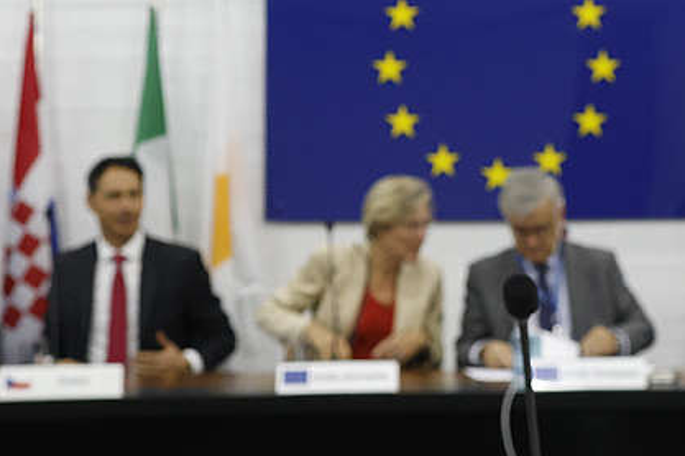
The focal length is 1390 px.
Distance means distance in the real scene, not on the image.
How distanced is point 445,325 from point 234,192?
3.64 ft

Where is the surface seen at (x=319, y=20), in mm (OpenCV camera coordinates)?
(-89, -875, 6007)

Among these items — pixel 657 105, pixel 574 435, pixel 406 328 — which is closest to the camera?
pixel 574 435

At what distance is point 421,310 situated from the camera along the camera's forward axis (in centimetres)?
472

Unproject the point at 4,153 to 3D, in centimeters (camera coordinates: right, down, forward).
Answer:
(-145, -32, 634)

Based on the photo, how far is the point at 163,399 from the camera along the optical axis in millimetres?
3618

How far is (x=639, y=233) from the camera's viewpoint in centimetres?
594

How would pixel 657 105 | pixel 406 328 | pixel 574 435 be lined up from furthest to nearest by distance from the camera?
pixel 657 105, pixel 406 328, pixel 574 435

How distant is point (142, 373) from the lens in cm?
439

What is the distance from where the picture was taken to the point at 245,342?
6.14 metres

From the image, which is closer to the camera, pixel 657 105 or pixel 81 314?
pixel 81 314

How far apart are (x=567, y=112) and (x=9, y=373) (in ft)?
9.55

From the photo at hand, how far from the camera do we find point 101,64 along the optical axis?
6297 millimetres

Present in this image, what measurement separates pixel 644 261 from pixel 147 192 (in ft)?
6.98

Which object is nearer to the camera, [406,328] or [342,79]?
[406,328]

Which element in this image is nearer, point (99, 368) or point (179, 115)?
point (99, 368)

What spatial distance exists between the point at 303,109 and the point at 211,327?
1.34 metres

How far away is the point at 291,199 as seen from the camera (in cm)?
602

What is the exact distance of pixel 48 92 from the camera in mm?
6310

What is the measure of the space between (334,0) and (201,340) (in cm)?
173

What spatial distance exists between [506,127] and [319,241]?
3.09ft

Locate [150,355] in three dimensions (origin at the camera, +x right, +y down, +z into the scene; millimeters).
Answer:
(-584, 394, 4399)

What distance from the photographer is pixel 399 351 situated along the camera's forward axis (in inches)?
170
